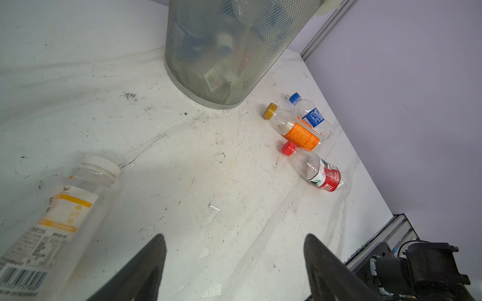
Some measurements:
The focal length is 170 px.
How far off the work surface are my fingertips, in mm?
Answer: 185 millimetres
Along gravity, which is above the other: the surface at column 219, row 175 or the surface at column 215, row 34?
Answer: the surface at column 215, row 34
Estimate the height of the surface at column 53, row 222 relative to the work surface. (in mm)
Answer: 58 millimetres
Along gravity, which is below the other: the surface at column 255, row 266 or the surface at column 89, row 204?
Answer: the surface at column 255, row 266
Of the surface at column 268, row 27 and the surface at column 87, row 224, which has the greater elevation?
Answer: the surface at column 268, row 27
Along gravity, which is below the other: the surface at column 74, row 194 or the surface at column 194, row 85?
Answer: the surface at column 194, row 85
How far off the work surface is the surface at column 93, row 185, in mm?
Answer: 52 millimetres
